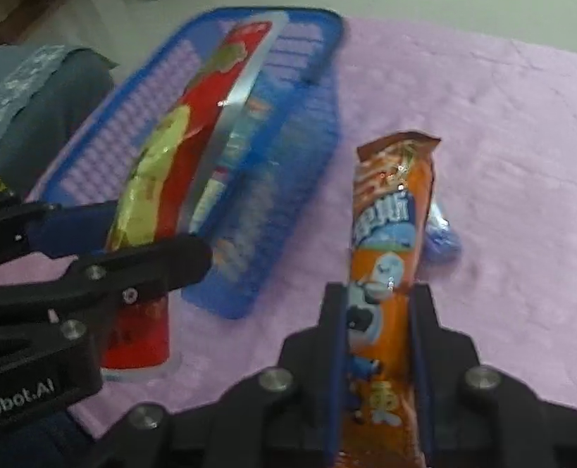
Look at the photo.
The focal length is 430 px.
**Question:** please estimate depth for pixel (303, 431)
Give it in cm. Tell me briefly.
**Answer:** Measured from the camera, pixel (303, 431) is 7.4cm away.

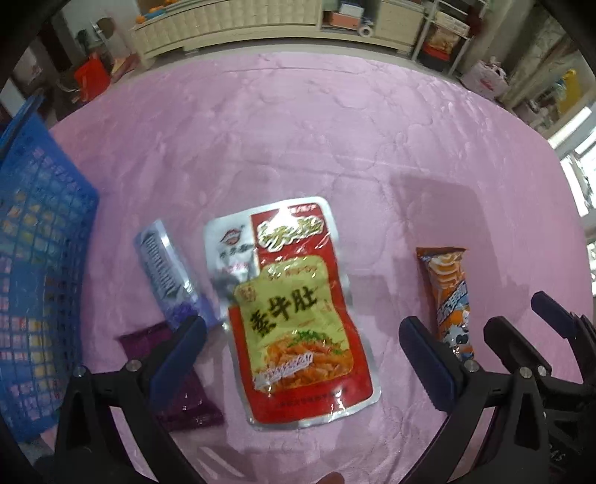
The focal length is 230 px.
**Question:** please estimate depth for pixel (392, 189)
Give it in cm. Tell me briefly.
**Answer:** Measured from the camera, pixel (392, 189) is 20.6cm away.

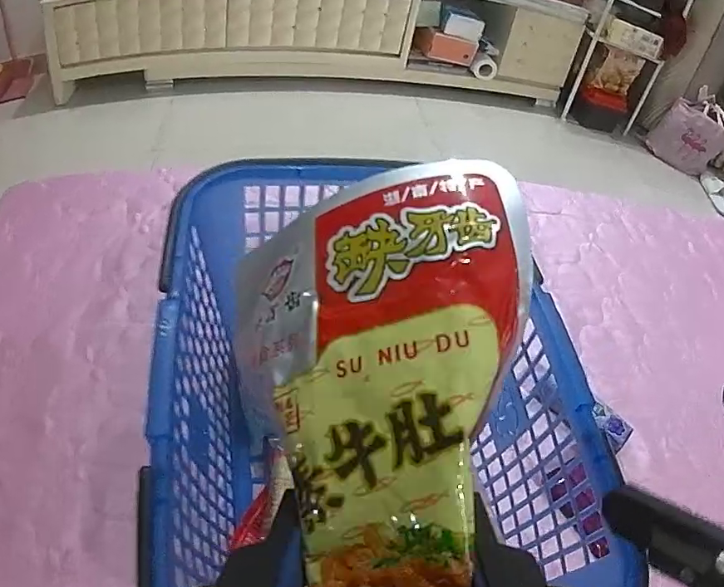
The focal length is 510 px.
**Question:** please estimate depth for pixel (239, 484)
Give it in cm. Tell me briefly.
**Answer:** Measured from the camera, pixel (239, 484) is 27.4cm away.

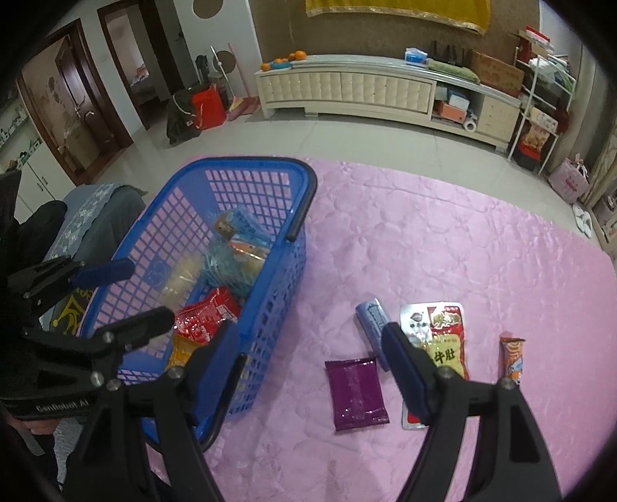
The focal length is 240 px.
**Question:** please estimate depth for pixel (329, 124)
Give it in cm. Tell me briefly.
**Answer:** Measured from the camera, pixel (329, 124) is 130.8cm away.

